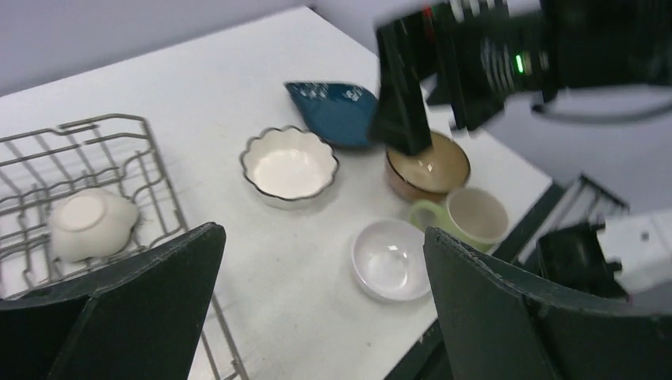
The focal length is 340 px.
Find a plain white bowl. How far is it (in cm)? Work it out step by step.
Pixel: (388, 256)
Endpoints: (384, 220), (394, 300)
Size in pixels = sqrt((394 - 384)^2 + (300 - 220)^2) = 81 px
Physical size ≈ 10.5 cm
Distance = focal length * physical size / size in pixels = 340 * 10.5 / 81 = 44.1 cm
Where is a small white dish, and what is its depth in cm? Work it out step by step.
Pixel: (94, 218)
Endpoints: (88, 188), (99, 257)
Size in pixels = sqrt((99 - 88)^2 + (257 - 188)^2) = 70 px
Physical size ≈ 8.6 cm
Distance = focal length * physical size / size in pixels = 340 * 8.6 / 70 = 41.8 cm
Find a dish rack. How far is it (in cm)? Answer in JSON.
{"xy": [97, 152], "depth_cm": 51.1}
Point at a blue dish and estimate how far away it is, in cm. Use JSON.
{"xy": [334, 104], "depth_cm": 63.2}
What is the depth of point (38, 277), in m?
0.397
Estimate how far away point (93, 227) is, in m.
0.395
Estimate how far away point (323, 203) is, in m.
0.521
